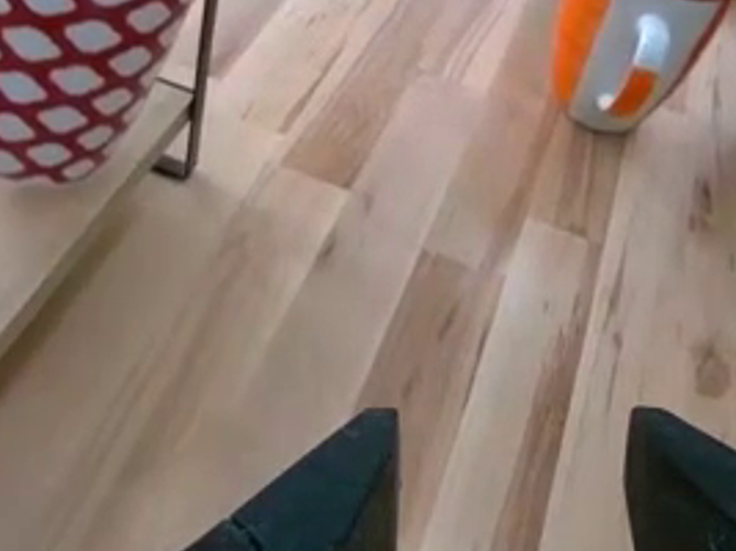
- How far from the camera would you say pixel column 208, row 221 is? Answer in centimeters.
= 42
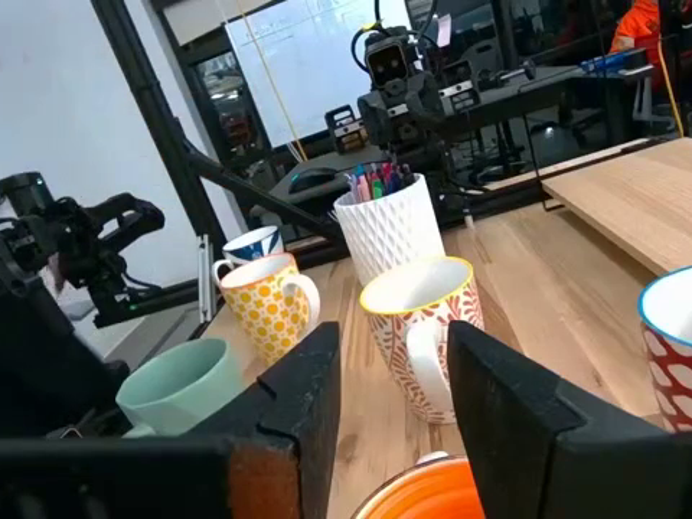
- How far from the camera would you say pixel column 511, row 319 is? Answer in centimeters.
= 45
